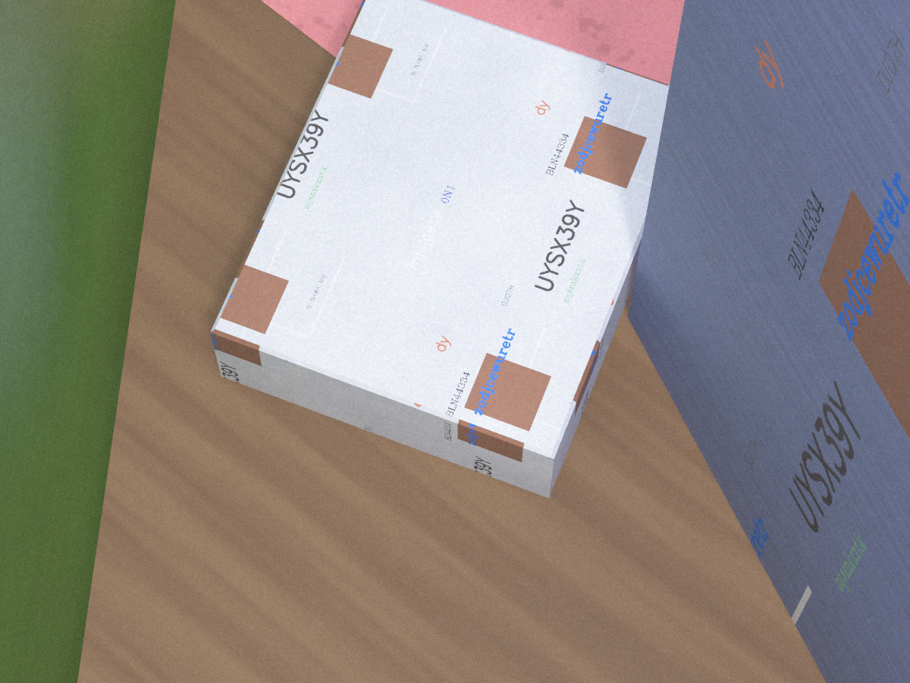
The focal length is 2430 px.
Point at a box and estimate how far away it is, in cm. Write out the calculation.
Pixel: (450, 240)
Edge pixels: (375, 433), (523, 35)
Size in pixels = √((523 − 375)² + (433 − 35)²) = 425 px
True size ≈ 9.2 cm
Distance = focal length × true size ÷ size in pixels = 2430 × 9.2 ÷ 425 = 52.6 cm
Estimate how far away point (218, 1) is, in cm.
55.9
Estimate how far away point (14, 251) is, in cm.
40.7
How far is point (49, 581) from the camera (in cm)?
46.2
